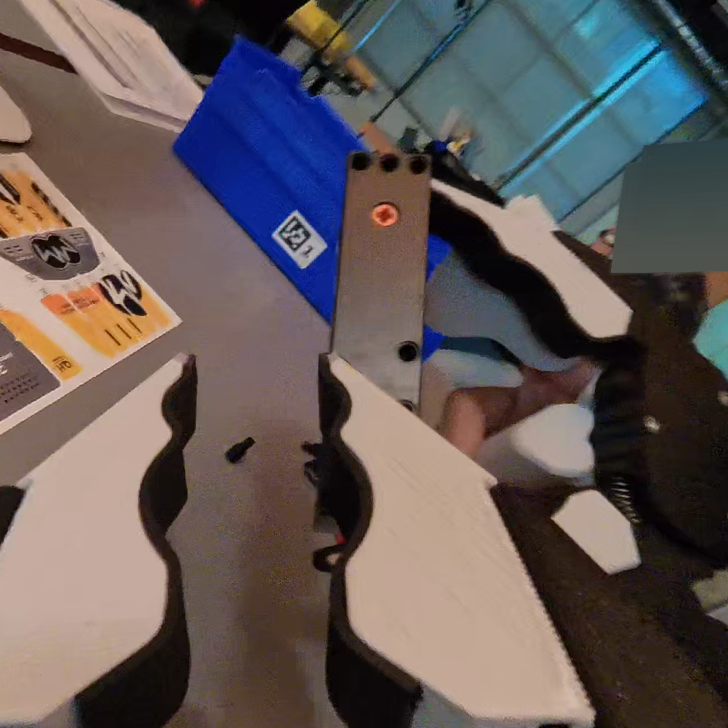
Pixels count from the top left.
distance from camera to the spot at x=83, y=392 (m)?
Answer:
around 0.243 m
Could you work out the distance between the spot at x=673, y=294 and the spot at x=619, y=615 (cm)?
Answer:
around 60.9 cm
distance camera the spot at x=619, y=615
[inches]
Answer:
around 3.1 in
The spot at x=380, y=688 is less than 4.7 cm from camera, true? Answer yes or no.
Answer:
no
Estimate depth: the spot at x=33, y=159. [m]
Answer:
around 0.336 m
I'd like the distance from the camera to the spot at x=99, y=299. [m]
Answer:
around 0.297 m
